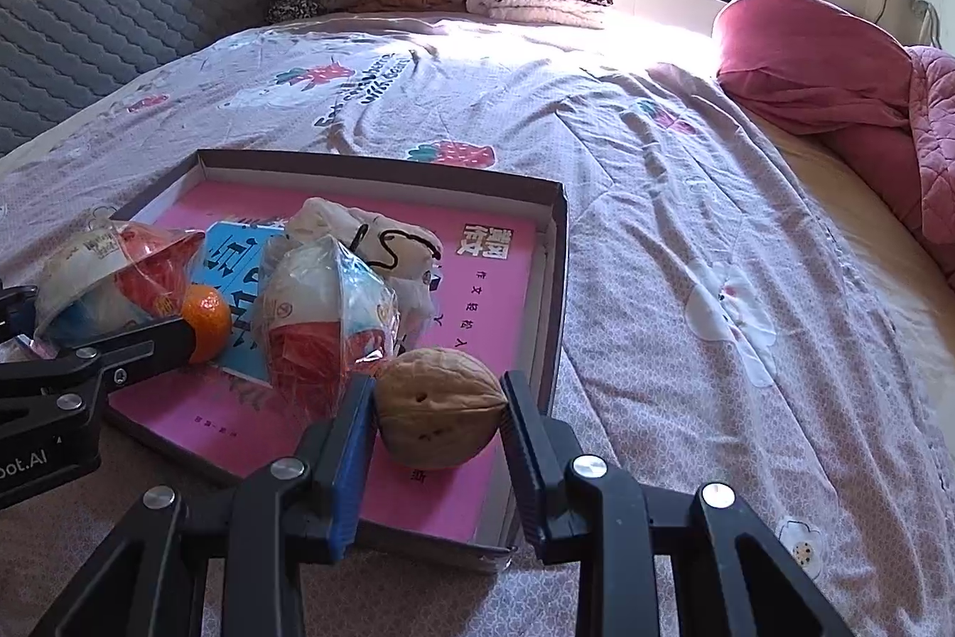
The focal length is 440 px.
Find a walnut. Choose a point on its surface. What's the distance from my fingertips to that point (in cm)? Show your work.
Where the fingertips would meet: at (443, 393), depth ~ 12.9 cm
Walnut: at (442, 402), depth ~ 9.9 cm
Forward = object depth - fingertip depth = 9.9 - 12.9 = -3.0 cm
Right of the fingertips ~ -0.1 cm
Down from the fingertips ~ -0.6 cm
Distance = sqrt(forward**2 + right**2 + down**2) = sqrt((-3.0)**2 + (-0.1)**2 + (-0.6)**2) = 3.1 cm
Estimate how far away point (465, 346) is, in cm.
20.3
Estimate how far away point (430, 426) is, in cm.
9.8
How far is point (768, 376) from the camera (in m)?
0.179
